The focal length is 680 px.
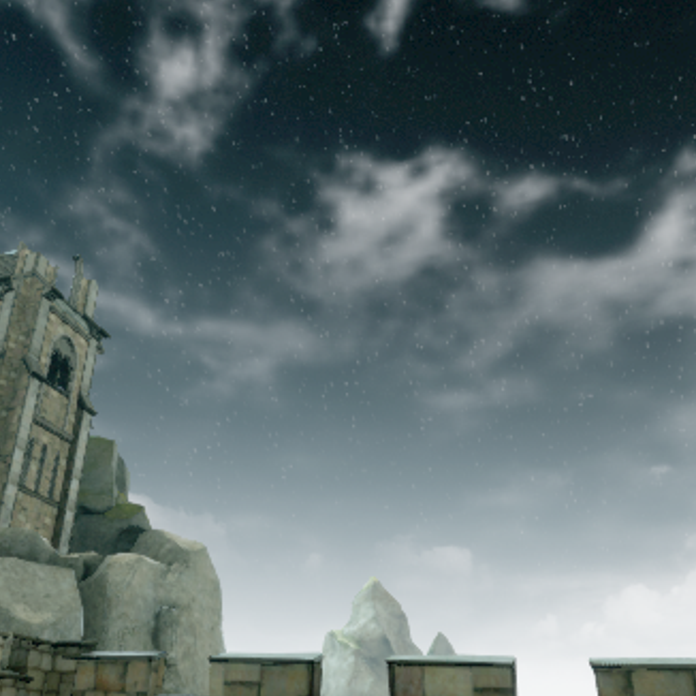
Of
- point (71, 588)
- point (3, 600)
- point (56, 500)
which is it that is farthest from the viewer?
point (56, 500)

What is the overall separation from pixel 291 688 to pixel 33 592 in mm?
16382

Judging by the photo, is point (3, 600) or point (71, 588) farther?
point (71, 588)

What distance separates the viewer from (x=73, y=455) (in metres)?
33.1

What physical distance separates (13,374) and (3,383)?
2.20 ft

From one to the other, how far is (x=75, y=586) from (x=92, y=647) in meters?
12.5

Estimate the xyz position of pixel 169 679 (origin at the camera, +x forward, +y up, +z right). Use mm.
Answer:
(27743, -14545, -7795)

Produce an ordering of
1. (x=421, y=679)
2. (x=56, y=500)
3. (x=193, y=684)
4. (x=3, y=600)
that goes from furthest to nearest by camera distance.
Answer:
(x=56, y=500), (x=193, y=684), (x=3, y=600), (x=421, y=679)

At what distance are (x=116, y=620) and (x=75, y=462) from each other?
934 centimetres

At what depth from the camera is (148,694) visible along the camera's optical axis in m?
13.5

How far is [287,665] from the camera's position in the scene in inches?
515

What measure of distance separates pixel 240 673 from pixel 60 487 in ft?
74.2

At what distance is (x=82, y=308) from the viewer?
3790cm

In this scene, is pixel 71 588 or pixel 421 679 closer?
pixel 421 679

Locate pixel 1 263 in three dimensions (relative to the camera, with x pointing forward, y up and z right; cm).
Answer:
(3578, 438, -1883)

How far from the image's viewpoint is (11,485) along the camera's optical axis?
28464mm

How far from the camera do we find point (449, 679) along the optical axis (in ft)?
40.1

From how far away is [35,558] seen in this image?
25994 millimetres

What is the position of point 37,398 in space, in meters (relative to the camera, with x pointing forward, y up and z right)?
(31.04, -2.51, -14.84)

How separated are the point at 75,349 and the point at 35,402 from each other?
508cm

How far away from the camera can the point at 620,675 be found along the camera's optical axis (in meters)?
11.6

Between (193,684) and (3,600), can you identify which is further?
(193,684)

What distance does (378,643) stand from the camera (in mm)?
73095
